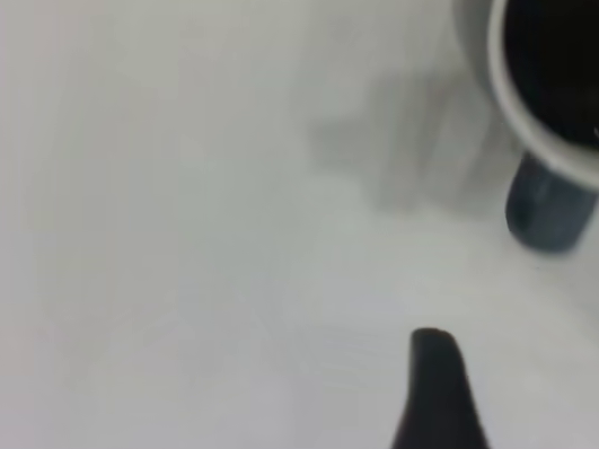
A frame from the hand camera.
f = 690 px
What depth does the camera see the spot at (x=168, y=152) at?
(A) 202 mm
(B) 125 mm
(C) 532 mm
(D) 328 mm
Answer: D
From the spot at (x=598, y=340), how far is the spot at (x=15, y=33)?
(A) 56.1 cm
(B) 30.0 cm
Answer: B
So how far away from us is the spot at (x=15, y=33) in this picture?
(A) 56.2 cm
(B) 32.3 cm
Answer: B
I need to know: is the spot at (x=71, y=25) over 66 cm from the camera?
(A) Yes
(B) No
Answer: B
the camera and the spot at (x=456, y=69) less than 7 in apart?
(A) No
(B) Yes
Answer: A
